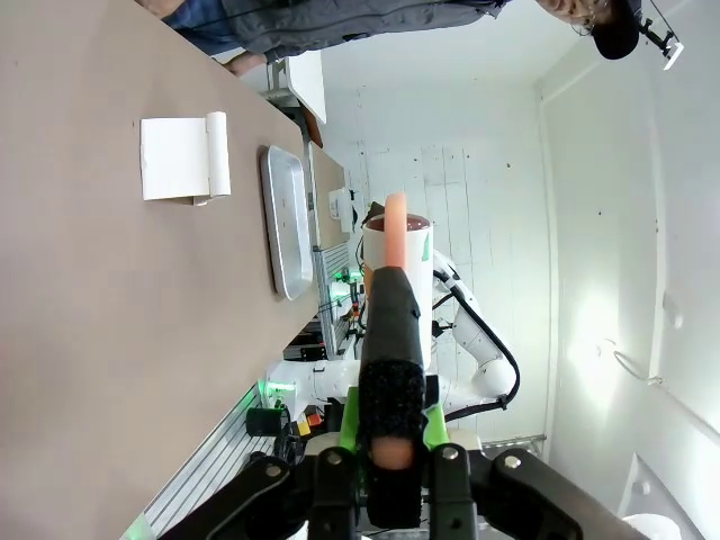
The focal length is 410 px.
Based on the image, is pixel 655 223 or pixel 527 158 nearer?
pixel 655 223

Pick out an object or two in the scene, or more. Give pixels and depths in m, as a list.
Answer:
- table (78, 281): 0.321 m
- white roller (217, 155): 0.470 m

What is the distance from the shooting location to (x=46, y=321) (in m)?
0.276

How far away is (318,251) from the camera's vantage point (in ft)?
7.153

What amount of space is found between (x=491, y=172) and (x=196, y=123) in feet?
11.985

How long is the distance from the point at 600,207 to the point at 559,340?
1609 millimetres

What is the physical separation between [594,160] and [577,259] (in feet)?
3.099

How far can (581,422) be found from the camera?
10.698 ft

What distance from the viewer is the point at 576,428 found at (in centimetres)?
335.7

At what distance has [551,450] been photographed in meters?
3.996

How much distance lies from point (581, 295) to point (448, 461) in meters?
3.695

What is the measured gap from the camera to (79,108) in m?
0.315

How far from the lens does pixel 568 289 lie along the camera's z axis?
352.8 cm

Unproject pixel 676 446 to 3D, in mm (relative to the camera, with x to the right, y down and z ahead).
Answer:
(1867, 1001, 1733)

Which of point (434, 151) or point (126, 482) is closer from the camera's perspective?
point (126, 482)

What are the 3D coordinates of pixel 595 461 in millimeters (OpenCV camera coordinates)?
(2035, 1601, 2860)

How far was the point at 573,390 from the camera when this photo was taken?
346.5 centimetres

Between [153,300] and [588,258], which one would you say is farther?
[588,258]
